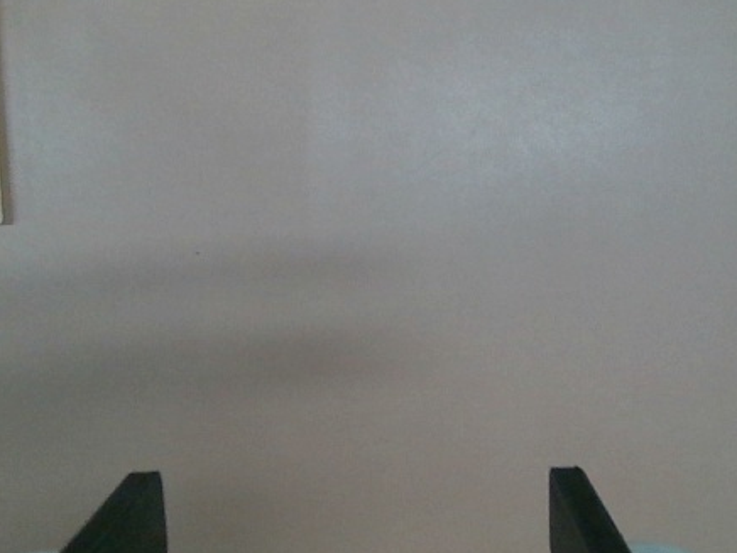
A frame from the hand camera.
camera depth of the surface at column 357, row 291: 63.1 cm
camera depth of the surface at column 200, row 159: 62.0 cm
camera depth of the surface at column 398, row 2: 58.5 cm
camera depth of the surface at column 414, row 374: 64.0 cm
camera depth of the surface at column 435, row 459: 65.2 cm
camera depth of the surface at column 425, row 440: 65.0 cm
